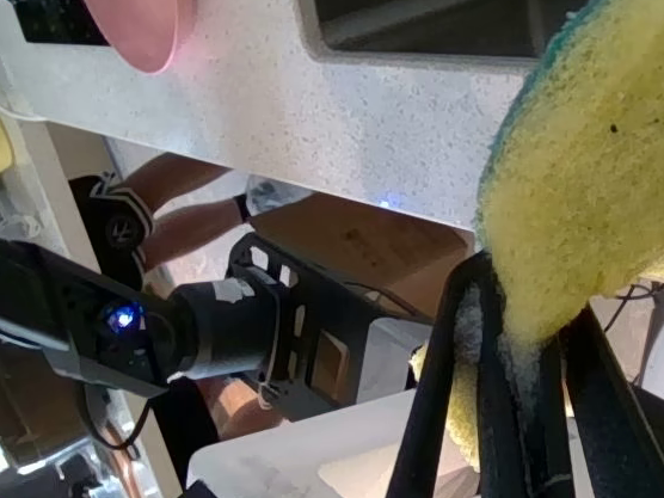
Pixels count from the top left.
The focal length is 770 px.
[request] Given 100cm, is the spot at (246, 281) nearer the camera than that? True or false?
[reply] True.
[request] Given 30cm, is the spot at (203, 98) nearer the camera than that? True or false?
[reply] False.
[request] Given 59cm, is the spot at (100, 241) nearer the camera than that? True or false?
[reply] False.
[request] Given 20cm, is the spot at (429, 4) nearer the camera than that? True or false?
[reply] False.
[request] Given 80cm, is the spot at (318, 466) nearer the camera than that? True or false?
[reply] True.
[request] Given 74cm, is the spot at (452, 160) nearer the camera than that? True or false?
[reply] True.
